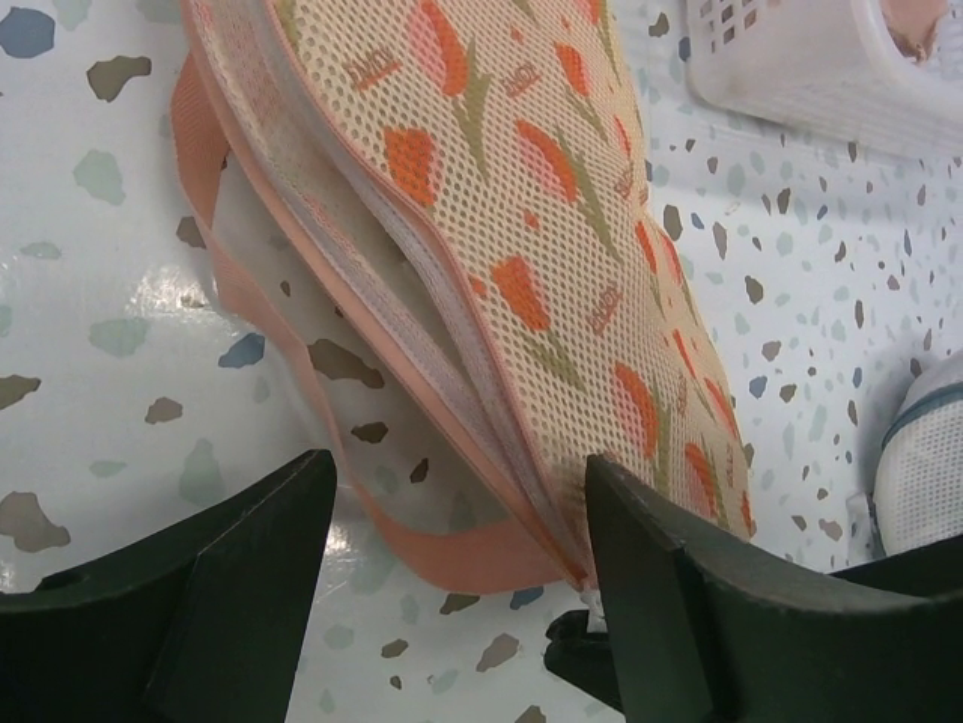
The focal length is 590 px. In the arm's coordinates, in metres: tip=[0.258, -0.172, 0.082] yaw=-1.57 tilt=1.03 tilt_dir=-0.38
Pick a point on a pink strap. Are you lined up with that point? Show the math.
Pink strap: at (486, 564)
Going straight down, the gripper lands at: (358, 447)
Error right in the picture ≈ 0.032 m
Error up in the picture ≈ -0.037 m
Picture right, in the arm's axes = (cos(yaw), sin(yaw)) = (cos(-1.57), sin(-1.57)) = (0.001, -1.000)
Picture up, in the arm's axes = (-sin(yaw), cos(yaw)) = (1.000, 0.001)
Move = error right · picture right + error up · picture up = 0.032 · (0.001, -1.000) + (-0.037) · (1.000, 0.001) = (-0.037, -0.032) m
Goal = tip + move = (0.258, -0.172) + (-0.037, -0.032) = (0.221, -0.204) m
Length of the move = √((-0.037)² + (-0.032)²) = 0.049 m
Lined up (within 0.02 m)? 0.049 ≥ 0.02, so no
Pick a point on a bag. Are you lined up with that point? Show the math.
Bag: at (443, 151)
Going straight down, the gripper lands at: (358, 447)
Error right in the picture ≈ -0.002 m
Error up in the picture ≈ 0.084 m
Picture right, in the arm's axes = (cos(yaw), sin(yaw)) = (cos(-1.57), sin(-1.57)) = (0.001, -1.000)
Picture up, in the arm's axes = (-sin(yaw), cos(yaw)) = (1.000, 0.001)
Move = error right · picture right + error up · picture up = -0.002 · (0.001, -1.000) + 0.084 · (1.000, 0.001) = (0.084, 0.002) m
Goal = tip + move = (0.258, -0.172) + (0.084, 0.002) = (0.342, -0.170) m
Length of the move = √(0.084² + 0.002²) = 0.084 m
Lined up (within 0.02 m)? 0.084 ≥ 0.02, so no
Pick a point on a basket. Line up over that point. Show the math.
Basket: at (817, 67)
Going straight down, the gripper lands at: (358, 447)
Error right in the picture ≈ 0.173 m
Error up in the picture ≈ 0.163 m
Picture right, in the arm's axes = (cos(yaw), sin(yaw)) = (cos(-1.57), sin(-1.57)) = (0.001, -1.000)
Picture up, in the arm's axes = (-sin(yaw), cos(yaw)) = (1.000, 0.001)
Move = error right · picture right + error up · picture up = 0.173 · (0.001, -1.000) + 0.163 · (1.000, 0.001) = (0.163, -0.173) m
Goal = tip + move = (0.258, -0.172) + (0.163, -0.173) = (0.421, -0.345) m
Length of the move = √(0.163² + (-0.173)²) = 0.238 m
Lined up before moving (within 0.02 m)? 0.238 ≥ 0.02, so no
